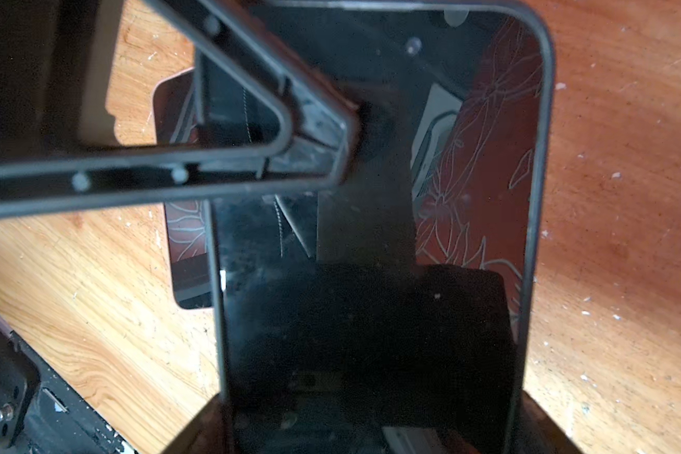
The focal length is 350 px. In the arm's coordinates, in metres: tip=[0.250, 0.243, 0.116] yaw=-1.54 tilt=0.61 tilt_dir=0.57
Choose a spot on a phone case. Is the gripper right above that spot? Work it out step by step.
Phone case: pixel (367, 312)
Spot straight below the gripper: (373, 410)
Error right in the image ≈ 0.004 m
Error up in the image ≈ 0.028 m
Image right, in the arm's axes = (cos(yaw), sin(yaw)) = (cos(-1.54), sin(-1.54)) = (0.031, -1.000)
Image up, in the arm's axes = (-sin(yaw), cos(yaw)) = (1.000, 0.031)
Move = error right × image right + error up × image up = 0.004 × (0.031, -1.000) + 0.028 × (1.000, 0.031) = (0.028, -0.003) m
New position = tip + move = (0.250, 0.243) + (0.028, -0.003) = (0.278, 0.240) m
Length of the move = √(0.028² + (-0.003)²) = 0.028 m
Lined up (within 0.02 m)? 0.028 ≥ 0.02, so no
